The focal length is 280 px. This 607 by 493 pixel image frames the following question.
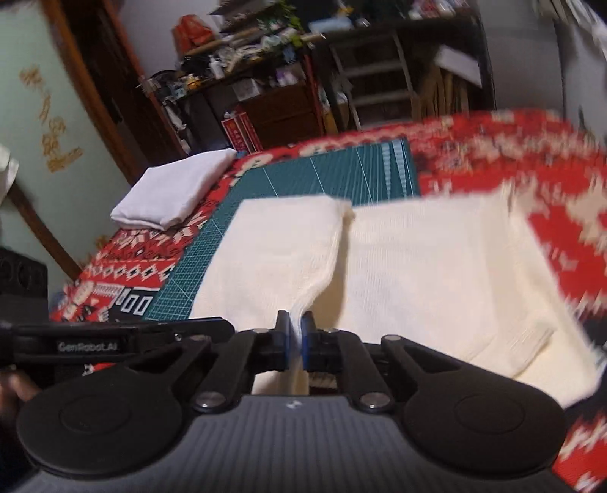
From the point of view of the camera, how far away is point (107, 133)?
1382 millimetres

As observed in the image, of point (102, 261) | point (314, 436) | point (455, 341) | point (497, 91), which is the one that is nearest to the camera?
point (314, 436)

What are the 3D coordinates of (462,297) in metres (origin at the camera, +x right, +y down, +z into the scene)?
(0.111, 0.032, 0.158)

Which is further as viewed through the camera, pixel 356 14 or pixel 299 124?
pixel 299 124

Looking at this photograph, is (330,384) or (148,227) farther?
(148,227)

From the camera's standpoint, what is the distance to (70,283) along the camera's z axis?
116.8cm

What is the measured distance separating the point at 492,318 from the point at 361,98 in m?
1.855

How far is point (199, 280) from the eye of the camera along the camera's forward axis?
29.9cm

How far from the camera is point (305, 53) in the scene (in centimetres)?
134.6

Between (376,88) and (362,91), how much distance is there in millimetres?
101

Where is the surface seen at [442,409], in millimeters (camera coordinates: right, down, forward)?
(32, 34, 46)

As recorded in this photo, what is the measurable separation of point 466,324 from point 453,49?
1644 millimetres

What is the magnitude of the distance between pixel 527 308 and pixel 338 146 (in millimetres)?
402

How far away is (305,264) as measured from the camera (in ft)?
0.625

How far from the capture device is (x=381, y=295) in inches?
7.22

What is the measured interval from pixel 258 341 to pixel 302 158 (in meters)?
0.418

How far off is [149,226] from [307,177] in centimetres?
29.2

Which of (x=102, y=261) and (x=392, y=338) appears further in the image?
(x=102, y=261)

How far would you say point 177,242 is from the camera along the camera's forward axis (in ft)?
1.303

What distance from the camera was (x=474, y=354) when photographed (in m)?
0.128

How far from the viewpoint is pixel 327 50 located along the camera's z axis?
1449 mm

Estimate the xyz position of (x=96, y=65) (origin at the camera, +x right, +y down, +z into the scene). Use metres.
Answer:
(-1.790, -1.687, 1.678)

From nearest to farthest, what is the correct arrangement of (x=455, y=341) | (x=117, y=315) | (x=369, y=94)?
(x=455, y=341) → (x=117, y=315) → (x=369, y=94)
